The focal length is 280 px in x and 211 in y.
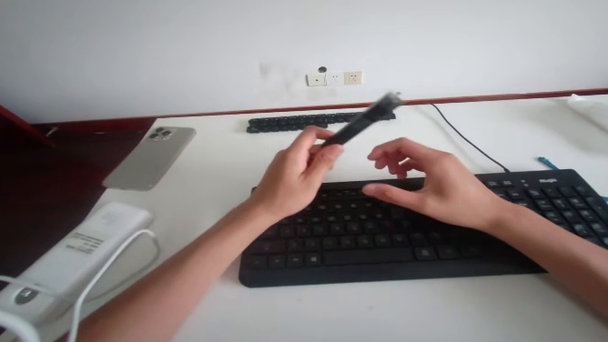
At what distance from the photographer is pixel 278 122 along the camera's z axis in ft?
1.630

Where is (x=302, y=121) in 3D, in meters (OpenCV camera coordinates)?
(-0.002, -0.117, 0.495)

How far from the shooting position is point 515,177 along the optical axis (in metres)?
0.353

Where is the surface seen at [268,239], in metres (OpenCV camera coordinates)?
(-0.038, 0.099, 0.341)

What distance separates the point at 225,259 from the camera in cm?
30.4

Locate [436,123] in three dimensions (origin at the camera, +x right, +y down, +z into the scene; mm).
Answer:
(226, -108, 456)

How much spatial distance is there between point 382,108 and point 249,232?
0.680 ft

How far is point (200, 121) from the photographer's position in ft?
1.732

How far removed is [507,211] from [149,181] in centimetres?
45.8

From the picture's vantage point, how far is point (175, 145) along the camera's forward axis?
490 millimetres

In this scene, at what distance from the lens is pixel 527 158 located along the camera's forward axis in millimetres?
391

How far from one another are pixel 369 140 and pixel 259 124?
20.0 cm

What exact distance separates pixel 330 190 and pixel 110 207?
0.924ft

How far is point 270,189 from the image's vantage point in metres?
0.299

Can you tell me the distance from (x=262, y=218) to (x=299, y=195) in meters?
0.047

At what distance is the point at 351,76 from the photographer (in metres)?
1.254

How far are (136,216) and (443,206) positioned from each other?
35.3cm

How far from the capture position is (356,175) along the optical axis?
1.171ft
